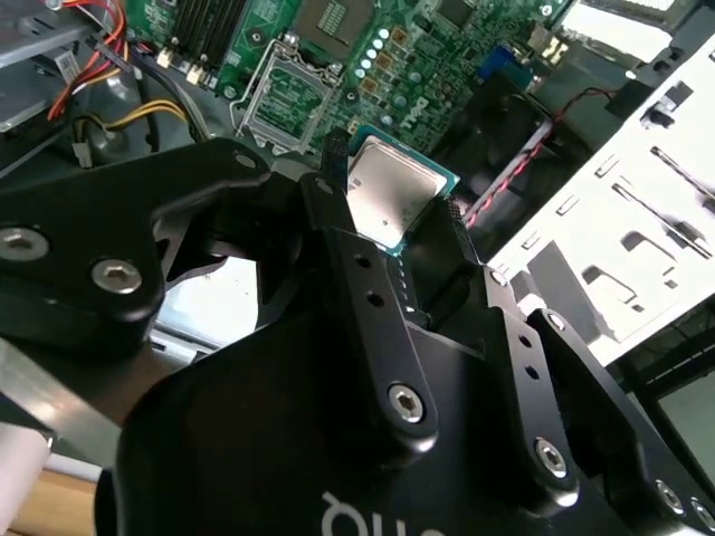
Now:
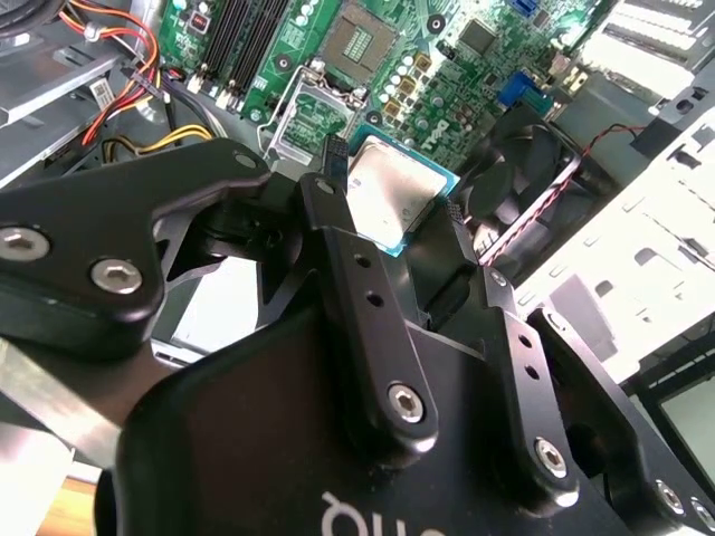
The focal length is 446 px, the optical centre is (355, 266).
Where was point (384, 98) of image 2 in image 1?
[361, 74]
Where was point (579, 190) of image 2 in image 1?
[552, 156]
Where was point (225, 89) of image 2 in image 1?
[195, 64]
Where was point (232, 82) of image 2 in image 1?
[204, 56]
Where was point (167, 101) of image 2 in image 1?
[138, 77]
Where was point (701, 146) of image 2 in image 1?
[675, 105]
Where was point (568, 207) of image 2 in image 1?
[541, 175]
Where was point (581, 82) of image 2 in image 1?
[561, 53]
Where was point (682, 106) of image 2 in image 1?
[658, 67]
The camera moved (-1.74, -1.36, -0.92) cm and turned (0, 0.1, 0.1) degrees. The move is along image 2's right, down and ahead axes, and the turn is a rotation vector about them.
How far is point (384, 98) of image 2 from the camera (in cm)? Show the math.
Same point in image 1: (361, 74)
Lens distortion: small
Corrected for the turn = (361, 74) rotated by (0, -0.1, -0.1) degrees = (360, 74)
Disparity in x = 360 - 384 = -24 px
Pixels from centre = 360 - 355 = 5 px
Depth = (focal length · move right - pixels from centre · move ahead) / disparity = (446 · (-1.74) - 5 · (-0.92)) / (-24) = (-776.04 - (-4.6)) / (-24) = -771.44 / (-24) = 32.1 cm
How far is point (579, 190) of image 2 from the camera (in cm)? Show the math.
Same point in image 1: (552, 156)
Lens distortion: small
Corrected for the turn = (552, 156) rotated by (0, -0.1, -0.1) degrees = (551, 156)
Disparity in y = 156 - 190 = -34 px
Pixels from centre = 156 - 266 = -110 px
Depth = (focal length · move down - pixels from centre · move ahead) / disparity = (446 · (-1.36) - (-110) · (-0.92)) / (-34) = (-606.56 - 101.2) / (-34) = -707.76 / (-34) = 20.8 cm
